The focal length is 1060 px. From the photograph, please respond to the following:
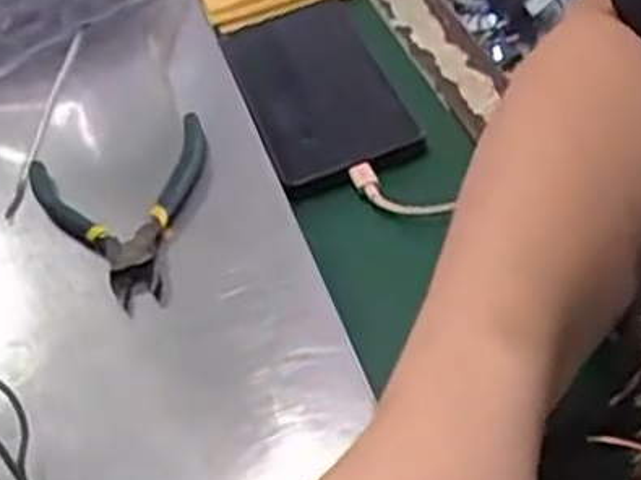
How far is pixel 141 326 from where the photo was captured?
0.468 metres

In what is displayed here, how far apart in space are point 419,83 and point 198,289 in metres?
0.204

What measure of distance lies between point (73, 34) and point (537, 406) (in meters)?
0.478

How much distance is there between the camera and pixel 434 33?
638mm

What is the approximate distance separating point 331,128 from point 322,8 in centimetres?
14.8

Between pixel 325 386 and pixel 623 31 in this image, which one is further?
pixel 325 386

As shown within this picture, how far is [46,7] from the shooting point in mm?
655

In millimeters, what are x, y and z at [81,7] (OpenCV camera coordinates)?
(-147, -144, 672)

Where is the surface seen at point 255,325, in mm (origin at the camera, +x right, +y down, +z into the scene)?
(-27, 36, 456)

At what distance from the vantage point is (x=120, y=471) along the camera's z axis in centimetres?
42.8

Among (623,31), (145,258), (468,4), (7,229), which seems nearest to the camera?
(623,31)

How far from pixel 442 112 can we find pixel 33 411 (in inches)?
10.52

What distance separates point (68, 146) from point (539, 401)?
0.543 m

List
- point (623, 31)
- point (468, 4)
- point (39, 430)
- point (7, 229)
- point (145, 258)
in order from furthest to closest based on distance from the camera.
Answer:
point (468, 4), point (7, 229), point (145, 258), point (39, 430), point (623, 31)

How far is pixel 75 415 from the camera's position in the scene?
0.439 meters

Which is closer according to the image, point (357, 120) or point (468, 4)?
point (357, 120)

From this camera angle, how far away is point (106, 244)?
19.81 inches

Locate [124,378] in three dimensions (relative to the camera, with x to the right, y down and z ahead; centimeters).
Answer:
(-8.1, 5.7, 44.9)

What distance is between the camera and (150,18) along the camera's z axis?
0.702 metres

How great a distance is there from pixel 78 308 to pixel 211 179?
0.093m

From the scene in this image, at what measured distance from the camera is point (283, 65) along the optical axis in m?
0.627

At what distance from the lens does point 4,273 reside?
529mm

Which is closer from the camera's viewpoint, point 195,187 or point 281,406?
point 281,406
